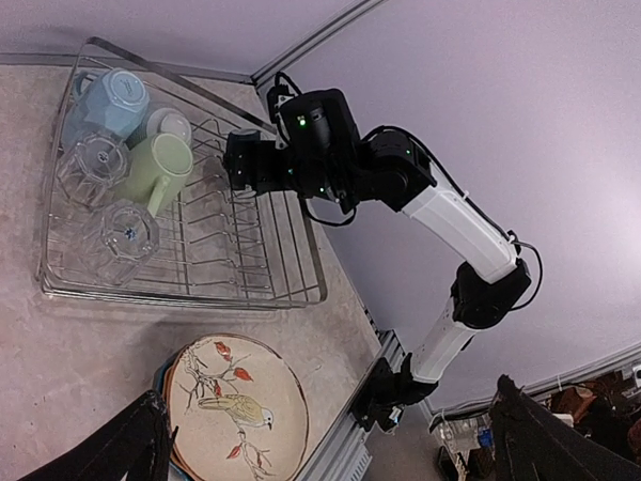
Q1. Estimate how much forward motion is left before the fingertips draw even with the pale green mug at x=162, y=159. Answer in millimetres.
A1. 306 mm

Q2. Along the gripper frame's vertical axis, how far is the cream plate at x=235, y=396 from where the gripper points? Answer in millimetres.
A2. down 278 mm

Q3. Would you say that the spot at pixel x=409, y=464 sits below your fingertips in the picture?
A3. yes

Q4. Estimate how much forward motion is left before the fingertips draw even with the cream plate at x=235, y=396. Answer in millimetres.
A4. 219 mm

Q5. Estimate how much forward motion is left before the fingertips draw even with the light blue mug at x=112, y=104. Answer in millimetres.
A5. 293 mm

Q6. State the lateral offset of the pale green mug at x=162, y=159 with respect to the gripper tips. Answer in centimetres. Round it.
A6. left 17 cm

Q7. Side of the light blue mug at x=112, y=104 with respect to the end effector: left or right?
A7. left

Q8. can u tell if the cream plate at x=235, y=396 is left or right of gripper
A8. left

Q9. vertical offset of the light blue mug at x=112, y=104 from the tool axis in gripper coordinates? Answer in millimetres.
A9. up 52 mm

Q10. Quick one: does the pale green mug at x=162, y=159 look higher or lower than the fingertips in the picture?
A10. higher

